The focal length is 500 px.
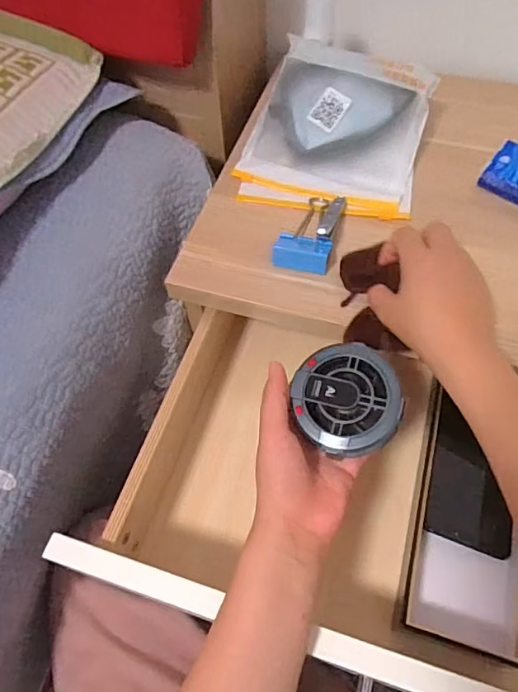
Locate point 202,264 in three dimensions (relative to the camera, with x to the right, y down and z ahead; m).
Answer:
(-0.053, -0.076, 0.473)

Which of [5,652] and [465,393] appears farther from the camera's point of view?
[5,652]

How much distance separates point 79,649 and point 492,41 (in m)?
0.78

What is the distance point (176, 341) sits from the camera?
54.8 cm

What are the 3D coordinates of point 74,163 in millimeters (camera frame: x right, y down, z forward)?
(-182, -180, 497)

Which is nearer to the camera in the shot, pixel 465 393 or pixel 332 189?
pixel 465 393

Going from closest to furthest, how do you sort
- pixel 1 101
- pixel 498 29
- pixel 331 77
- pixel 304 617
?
pixel 304 617
pixel 1 101
pixel 331 77
pixel 498 29

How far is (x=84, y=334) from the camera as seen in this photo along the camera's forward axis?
1.417 feet

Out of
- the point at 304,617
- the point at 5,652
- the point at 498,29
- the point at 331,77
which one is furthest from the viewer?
the point at 498,29

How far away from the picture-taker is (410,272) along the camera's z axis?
1.265 ft

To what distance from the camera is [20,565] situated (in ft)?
1.26

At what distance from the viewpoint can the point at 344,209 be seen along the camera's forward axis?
0.51 meters

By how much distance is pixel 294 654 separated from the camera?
30.8 centimetres

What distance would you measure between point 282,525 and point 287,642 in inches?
2.64

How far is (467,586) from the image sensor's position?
588 mm

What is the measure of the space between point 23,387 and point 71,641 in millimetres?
217

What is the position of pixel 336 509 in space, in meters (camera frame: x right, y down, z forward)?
(0.053, 0.112, 0.345)

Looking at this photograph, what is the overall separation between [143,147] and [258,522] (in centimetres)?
38.4

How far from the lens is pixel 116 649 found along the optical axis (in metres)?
0.41

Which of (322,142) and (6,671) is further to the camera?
(322,142)

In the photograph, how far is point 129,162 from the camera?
1.644 ft

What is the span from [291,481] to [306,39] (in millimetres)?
456

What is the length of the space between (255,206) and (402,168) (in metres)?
0.16
